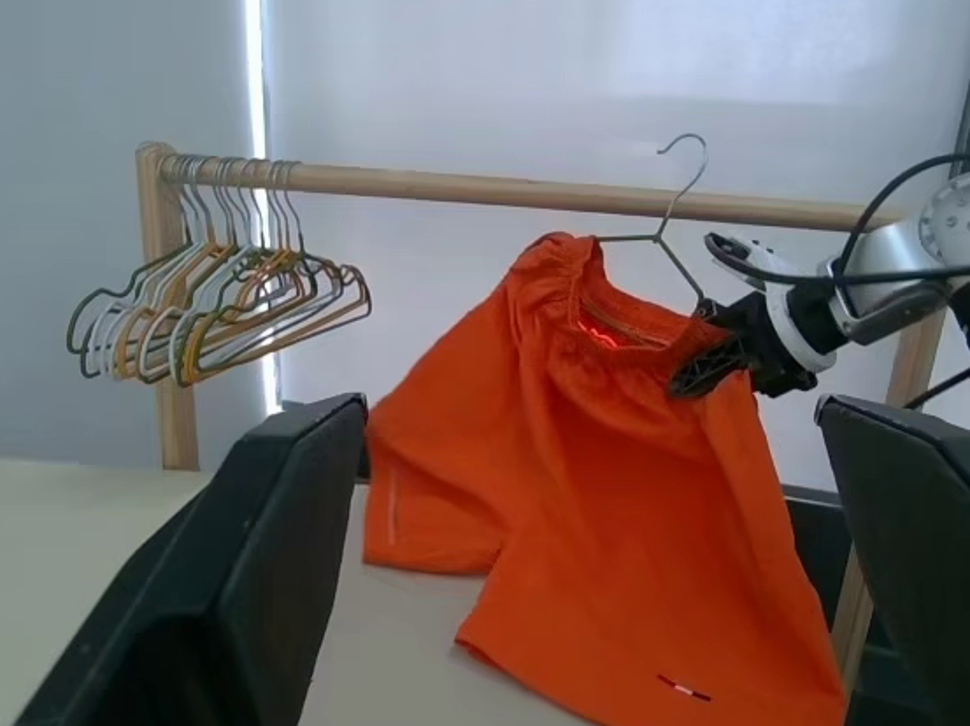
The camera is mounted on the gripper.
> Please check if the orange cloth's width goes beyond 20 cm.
Yes.
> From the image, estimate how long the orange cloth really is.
40.7 cm.
